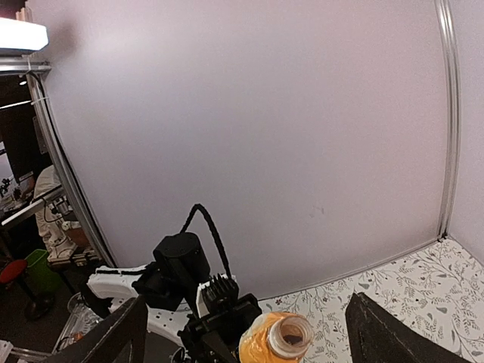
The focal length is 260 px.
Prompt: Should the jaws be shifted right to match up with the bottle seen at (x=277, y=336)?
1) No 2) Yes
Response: 2)

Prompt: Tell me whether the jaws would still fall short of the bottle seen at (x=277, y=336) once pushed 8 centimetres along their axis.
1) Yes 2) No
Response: 2)

